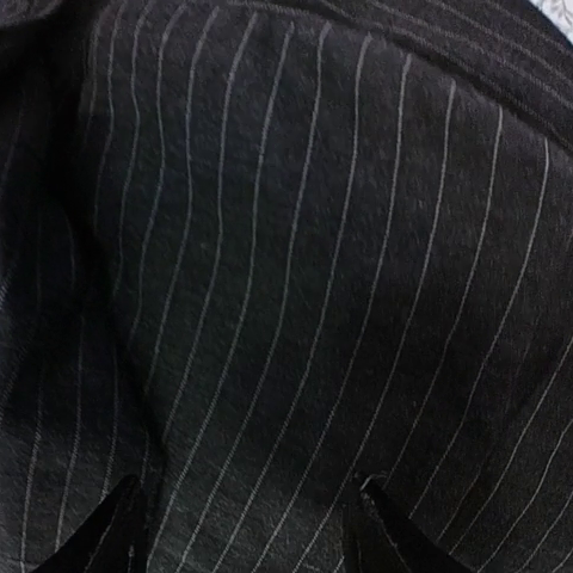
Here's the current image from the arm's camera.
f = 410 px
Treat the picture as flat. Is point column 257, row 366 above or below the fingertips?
above
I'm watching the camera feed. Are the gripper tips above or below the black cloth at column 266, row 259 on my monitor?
below
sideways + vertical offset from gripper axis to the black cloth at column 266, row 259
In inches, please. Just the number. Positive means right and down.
0.3, -1.8
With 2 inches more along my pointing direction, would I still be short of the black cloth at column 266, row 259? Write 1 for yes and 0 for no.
0
